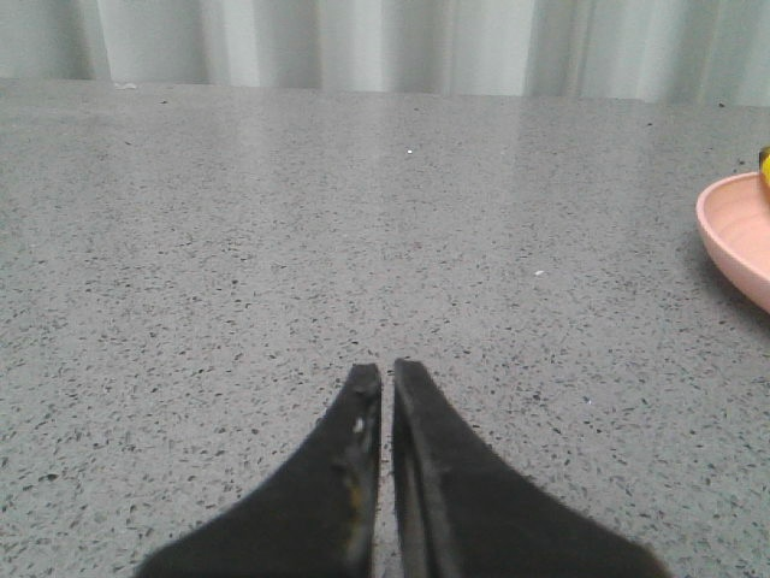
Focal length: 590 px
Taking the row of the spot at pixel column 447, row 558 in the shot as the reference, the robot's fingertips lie above it.
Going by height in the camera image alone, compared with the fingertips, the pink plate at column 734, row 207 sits higher.
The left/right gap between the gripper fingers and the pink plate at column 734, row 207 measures 20.0 cm to the right.
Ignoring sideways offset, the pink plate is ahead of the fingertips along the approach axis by 22.7 cm.
